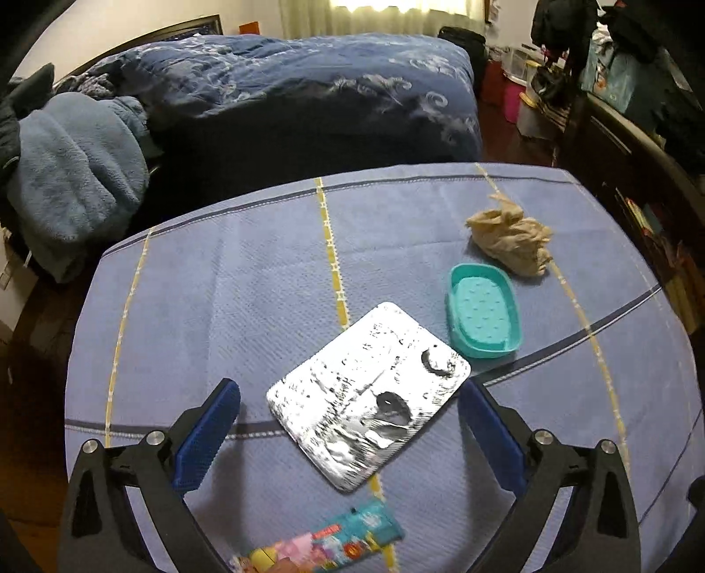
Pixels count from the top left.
Prompt: distance from the teal soap dish at 482,315 to the silver blister pack at 368,396 in mm?
Response: roughly 72 mm

Prompt: Pick the farther one: the silver blister pack at 368,396 or the spot at 224,345.
Response: The spot at 224,345 is deeper.

Prompt: How far from the camera would you say the spot at 554,424 is in mm?
Response: The camera is 101 mm from the spot at 554,424.

Prompt: Tell me which of the spot at 513,191 and the teal soap dish at 482,315 is more distant from the lens.
Response: I'd go with the spot at 513,191.

Prompt: How far from the camera would you say the spot at 572,225 is in mm?
Response: That's 180 mm.

Prompt: what is distance of the spot at 409,210 to the camera
Report lengths in mm.
Response: It's about 183 mm away.

